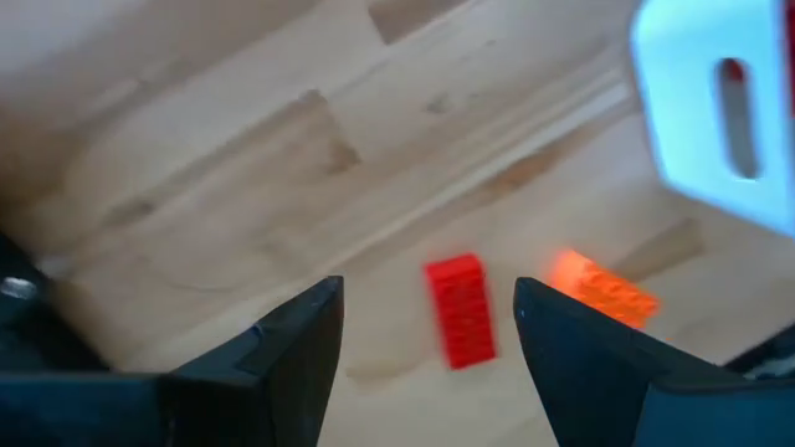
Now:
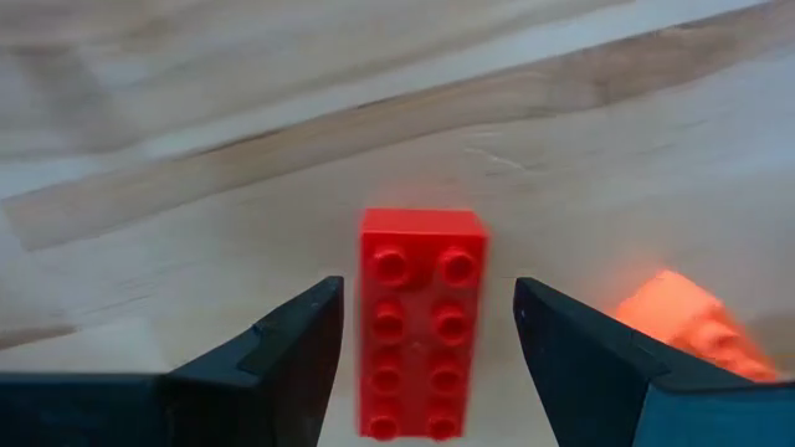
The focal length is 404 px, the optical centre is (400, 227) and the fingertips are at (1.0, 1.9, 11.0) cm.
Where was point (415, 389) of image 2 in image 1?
[473, 341]
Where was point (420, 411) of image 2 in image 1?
[477, 350]
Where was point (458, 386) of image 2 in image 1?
[492, 335]
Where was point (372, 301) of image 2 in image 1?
[443, 308]
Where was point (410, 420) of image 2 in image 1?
[473, 355]
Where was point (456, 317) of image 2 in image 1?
[482, 305]
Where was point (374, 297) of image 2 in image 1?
[444, 306]
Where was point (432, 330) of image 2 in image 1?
[474, 314]
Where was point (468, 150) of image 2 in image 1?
[463, 226]
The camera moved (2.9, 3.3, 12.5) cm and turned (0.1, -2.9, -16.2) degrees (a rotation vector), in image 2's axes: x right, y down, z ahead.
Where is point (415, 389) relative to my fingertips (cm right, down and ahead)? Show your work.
Same point in image 1: (473, 341)
Lens distortion: small
With the camera's turn undone = (473, 341) rotated by (-0.1, 2.9, 16.2) degrees = (459, 362)
Disparity in x = 459 - 415 = 44 px
Pixels from centre = 459 - 400 = 59 px
Depth = (focal length * move right - pixels from centre * move ahead) / disparity = (404 * 2.9 - 59 * 12.5) / 44 = (1171.6 - 737.5) / 44 = 434.1 / 44 = 9.9 cm
Right of the camera = (x - centre x) * depth / focal length = (415 - 400) * 9.9 / 404 = 0.4 cm
Down from the camera = (y - centre y) * depth / focal length = (389 - 227) * 9.9 / 404 = 4.0 cm
Offset = (right, down, depth) - fingertips = (0.4, 4.0, 9.9) - (1.0, 1.9, 11.0) = (-0.6, 2.1, -1.1) cm
Is that point where the fingertips would close? maybe
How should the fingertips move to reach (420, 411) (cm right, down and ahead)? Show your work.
Same point in image 1: (477, 350)
Lens distortion: small
With the camera's turn undone = (477, 350) rotated by (-0.1, 2.9, 16.2) degrees = (460, 371)
Disparity in x = 460 - 420 = 40 px
Pixels from centre = 460 - 400 = 60 px
Depth = (focal length * move right - pixels from centre * move ahead) / disparity = (404 * 2.9 - 60 * 12.5) / 40 = (1171.6 - 750) / 40 = 421.6 / 40 = 10.5 cm
Right of the camera = (x - centre x) * depth / focal length = (420 - 400) * 10.5 / 404 = 0.5 cm
Down from the camera = (y - centre y) * depth / focal length = (411 - 227) * 10.5 / 404 = 4.8 cm
Offset = (right, down, depth) - fingertips = (0.5, 4.8, 10.5) - (1.0, 1.9, 11.0) = (-0.5, 2.9, -0.5) cm
Is that point where the fingertips would close? no
